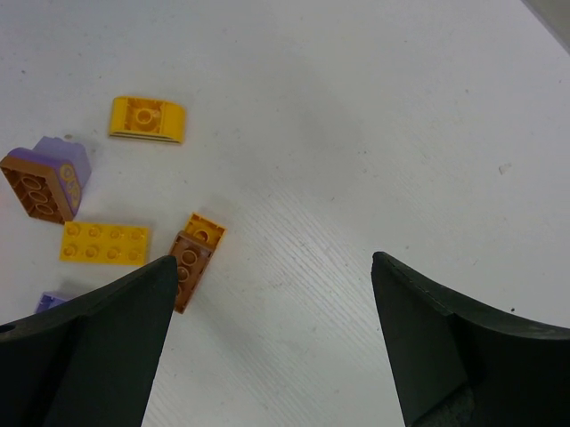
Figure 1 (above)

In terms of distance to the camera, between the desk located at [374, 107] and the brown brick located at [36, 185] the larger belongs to the desk.
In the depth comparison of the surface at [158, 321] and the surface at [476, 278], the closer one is the surface at [158, 321].
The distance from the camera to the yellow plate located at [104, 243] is 278 mm.
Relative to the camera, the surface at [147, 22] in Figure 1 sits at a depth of 332 mm.
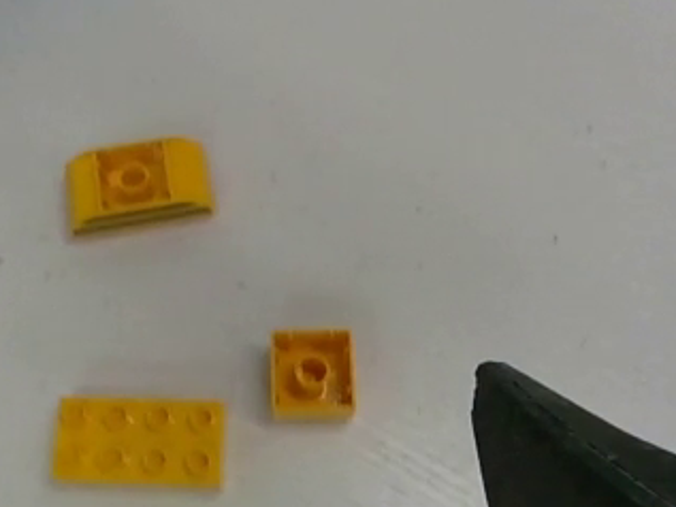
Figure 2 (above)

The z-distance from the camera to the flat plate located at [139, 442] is 308 mm.
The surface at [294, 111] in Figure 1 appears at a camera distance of 343 mm.
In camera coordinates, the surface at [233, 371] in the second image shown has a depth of 340 mm.
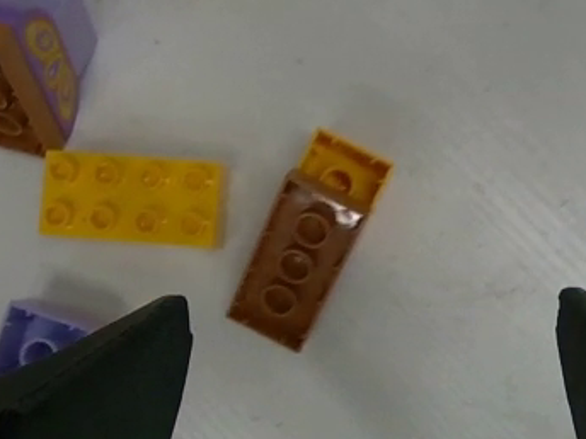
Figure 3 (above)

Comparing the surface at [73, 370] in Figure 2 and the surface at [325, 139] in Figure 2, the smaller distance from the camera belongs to the surface at [73, 370] in Figure 2.
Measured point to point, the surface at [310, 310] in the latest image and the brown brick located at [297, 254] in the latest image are 24 mm apart.
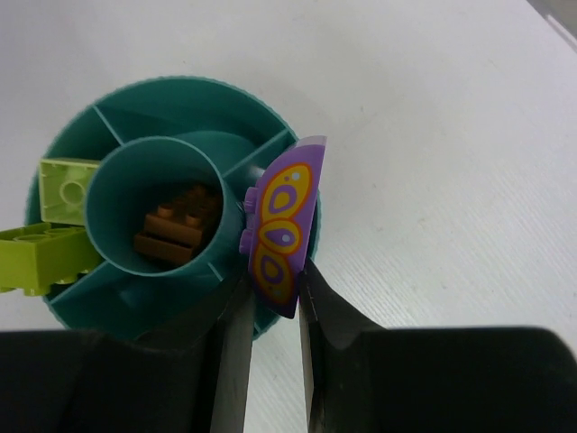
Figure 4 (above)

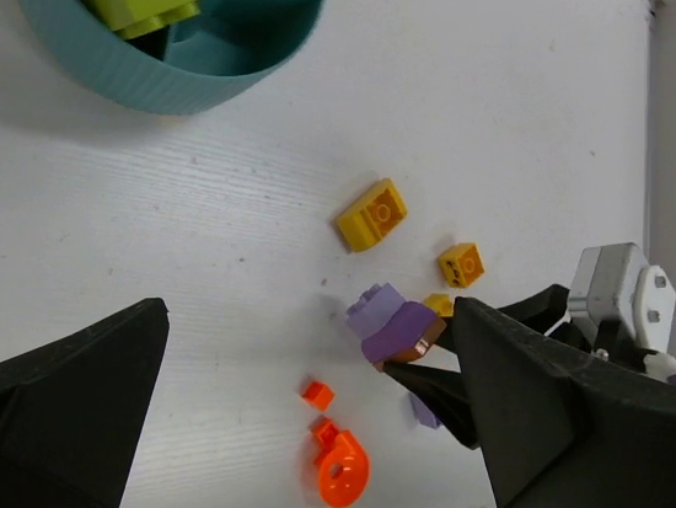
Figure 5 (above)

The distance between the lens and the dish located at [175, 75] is 214 mm.
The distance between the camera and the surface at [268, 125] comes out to 346 mm.
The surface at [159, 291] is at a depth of 297 mm.
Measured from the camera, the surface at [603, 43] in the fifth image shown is 658 mm away.
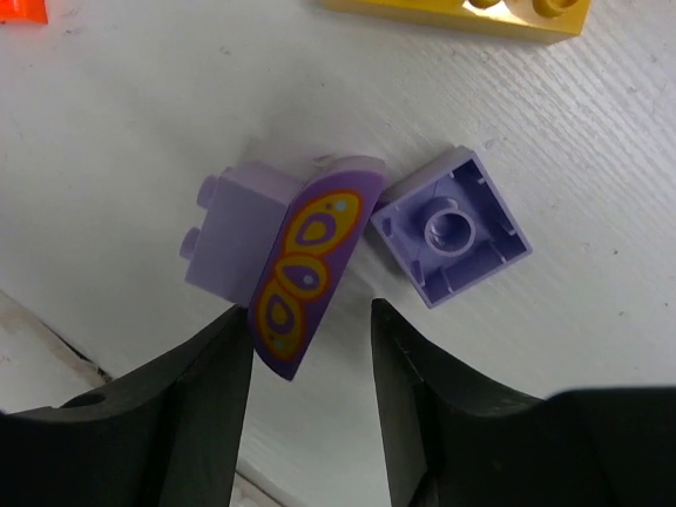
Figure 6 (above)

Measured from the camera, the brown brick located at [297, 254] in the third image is 242 mm away.
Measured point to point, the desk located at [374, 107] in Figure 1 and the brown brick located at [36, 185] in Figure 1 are 305 mm apart.
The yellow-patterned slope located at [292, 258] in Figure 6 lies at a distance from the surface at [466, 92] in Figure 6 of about 69 mm.
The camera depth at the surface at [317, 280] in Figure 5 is 369 mm.
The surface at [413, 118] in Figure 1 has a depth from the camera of 365 mm.
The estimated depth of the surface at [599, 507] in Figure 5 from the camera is 74 mm.
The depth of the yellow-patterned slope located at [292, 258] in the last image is 119 mm.
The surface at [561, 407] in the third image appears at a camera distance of 253 mm.
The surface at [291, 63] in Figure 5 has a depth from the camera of 358 mm.
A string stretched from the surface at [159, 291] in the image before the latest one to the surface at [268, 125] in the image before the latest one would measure 140 mm.
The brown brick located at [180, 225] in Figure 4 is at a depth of 181 mm.
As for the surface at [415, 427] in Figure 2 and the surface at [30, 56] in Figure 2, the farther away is the surface at [30, 56] in Figure 2.
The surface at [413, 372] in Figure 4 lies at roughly 32 mm from the camera.
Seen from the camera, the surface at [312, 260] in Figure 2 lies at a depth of 362 mm.
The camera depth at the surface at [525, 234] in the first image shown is 368 mm.
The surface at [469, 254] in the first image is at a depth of 353 mm.
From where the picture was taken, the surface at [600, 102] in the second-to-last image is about 648 mm away.
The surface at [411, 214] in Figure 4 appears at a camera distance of 273 mm.
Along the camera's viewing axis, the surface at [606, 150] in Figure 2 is 393 mm out.
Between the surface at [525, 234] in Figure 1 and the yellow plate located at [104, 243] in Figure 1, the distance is 406 mm.
